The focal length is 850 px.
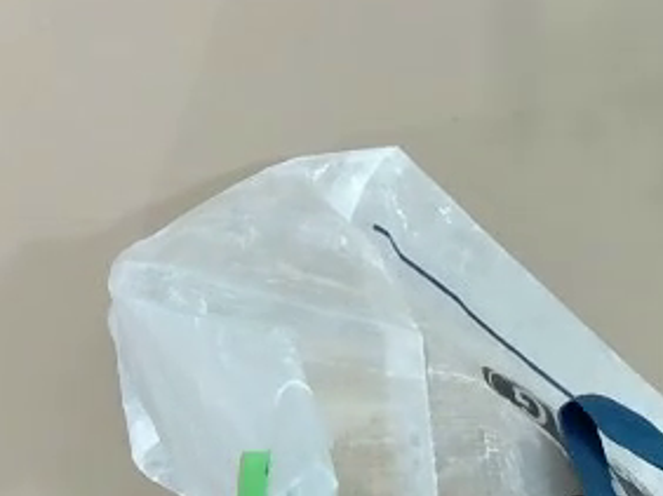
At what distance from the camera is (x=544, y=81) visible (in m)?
0.395

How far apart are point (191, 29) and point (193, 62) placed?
0.014 metres

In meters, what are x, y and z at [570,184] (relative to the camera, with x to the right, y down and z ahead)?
(0.116, -0.031, 0.405)

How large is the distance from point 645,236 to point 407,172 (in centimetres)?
14.8

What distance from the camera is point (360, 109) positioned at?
14.46 inches

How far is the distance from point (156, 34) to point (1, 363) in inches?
5.88

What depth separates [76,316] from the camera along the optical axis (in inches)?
13.37

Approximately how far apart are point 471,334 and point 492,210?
0.064 metres

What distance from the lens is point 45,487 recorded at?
342 mm

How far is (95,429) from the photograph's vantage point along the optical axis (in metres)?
0.347

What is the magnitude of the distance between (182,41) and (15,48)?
0.224ft

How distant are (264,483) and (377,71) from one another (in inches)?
10.35

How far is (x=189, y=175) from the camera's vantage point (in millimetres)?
346

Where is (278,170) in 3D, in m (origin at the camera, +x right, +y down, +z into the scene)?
(-0.022, -0.032, 0.349)

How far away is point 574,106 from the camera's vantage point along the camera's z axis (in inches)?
15.81

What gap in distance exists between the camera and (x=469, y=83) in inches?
15.05

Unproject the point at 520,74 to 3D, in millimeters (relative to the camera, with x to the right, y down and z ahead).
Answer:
(89, -82, 390)

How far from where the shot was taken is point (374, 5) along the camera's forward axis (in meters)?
0.364
